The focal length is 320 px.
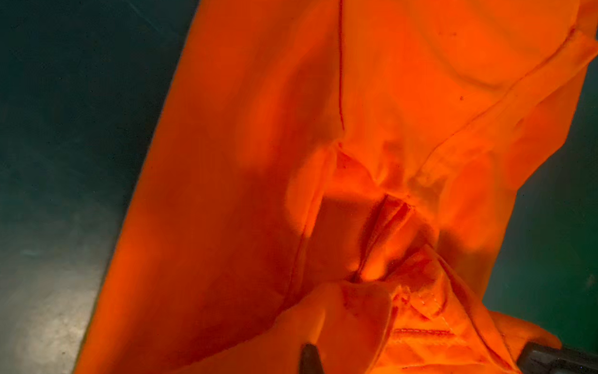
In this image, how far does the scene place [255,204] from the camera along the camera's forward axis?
0.129m

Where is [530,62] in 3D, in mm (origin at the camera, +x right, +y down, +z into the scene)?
(127, -65, 171)

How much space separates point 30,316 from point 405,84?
0.172m

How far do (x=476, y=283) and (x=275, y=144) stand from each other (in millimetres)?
160

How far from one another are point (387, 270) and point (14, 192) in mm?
158

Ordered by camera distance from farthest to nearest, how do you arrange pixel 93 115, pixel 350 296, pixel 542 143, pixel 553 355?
pixel 542 143 → pixel 553 355 → pixel 350 296 → pixel 93 115

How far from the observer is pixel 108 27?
0.337ft

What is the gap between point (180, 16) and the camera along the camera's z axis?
4.34 inches

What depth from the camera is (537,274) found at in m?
0.272

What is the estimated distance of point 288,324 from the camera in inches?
4.77

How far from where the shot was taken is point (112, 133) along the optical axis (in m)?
0.113

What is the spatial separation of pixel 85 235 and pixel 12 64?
0.192 ft

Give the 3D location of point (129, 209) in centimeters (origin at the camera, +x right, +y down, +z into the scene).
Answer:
(-6.2, 0.7, 11.7)

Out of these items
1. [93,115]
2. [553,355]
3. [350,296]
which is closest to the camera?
[93,115]

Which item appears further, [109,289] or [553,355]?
[553,355]

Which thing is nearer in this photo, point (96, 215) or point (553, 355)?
point (96, 215)

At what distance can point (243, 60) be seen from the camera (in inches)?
4.49

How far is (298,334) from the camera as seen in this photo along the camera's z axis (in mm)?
117

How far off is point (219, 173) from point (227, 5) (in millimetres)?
57

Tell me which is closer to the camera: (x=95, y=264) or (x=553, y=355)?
(x=95, y=264)

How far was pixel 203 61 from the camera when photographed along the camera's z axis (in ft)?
0.363

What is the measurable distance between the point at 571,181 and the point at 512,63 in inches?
5.85

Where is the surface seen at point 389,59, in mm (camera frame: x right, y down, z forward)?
(39, -52, 134)
